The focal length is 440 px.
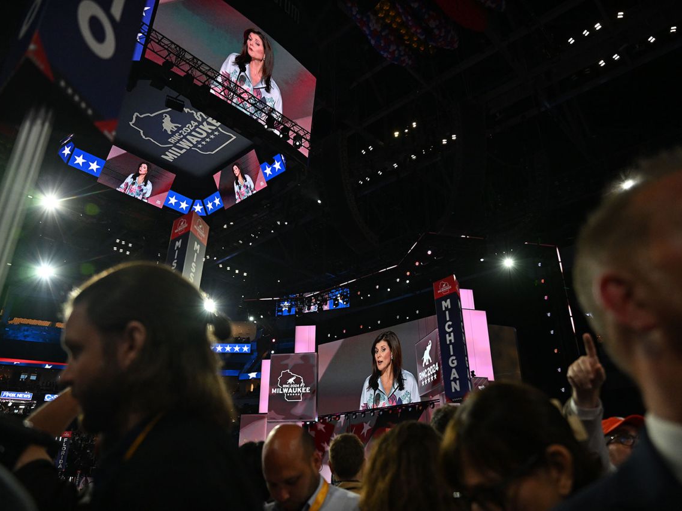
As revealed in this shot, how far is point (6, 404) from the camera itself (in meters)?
22.8

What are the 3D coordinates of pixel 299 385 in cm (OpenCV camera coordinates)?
(-158, 499, 1697)

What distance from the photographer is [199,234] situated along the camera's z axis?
6093 millimetres

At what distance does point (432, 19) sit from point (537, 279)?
10027 millimetres

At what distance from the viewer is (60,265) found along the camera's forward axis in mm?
16677

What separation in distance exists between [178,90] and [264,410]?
1445 cm

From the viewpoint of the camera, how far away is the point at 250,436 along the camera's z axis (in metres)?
17.8

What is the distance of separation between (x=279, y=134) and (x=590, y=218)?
8264mm

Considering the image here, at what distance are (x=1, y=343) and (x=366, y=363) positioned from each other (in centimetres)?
2248

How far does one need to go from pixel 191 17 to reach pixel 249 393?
25.6 metres

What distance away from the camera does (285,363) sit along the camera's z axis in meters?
17.3

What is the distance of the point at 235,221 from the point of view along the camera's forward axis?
12888 millimetres

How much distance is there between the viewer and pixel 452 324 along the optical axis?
11.6 metres

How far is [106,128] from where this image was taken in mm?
1297

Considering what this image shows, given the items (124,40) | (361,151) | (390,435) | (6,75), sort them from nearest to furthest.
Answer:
(6,75) < (124,40) < (390,435) < (361,151)

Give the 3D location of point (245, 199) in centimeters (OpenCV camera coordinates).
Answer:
(-209, -123, 975)

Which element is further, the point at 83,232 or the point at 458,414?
the point at 83,232

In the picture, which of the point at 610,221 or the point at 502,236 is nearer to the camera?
the point at 610,221

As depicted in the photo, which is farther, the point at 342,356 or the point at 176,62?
the point at 342,356

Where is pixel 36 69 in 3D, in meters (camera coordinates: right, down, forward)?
(-0.76, -0.47, 1.12)

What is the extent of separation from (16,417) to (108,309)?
359 millimetres

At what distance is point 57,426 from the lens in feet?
6.19

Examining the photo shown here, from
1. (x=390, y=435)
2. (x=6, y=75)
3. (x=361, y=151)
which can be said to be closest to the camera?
(x=6, y=75)
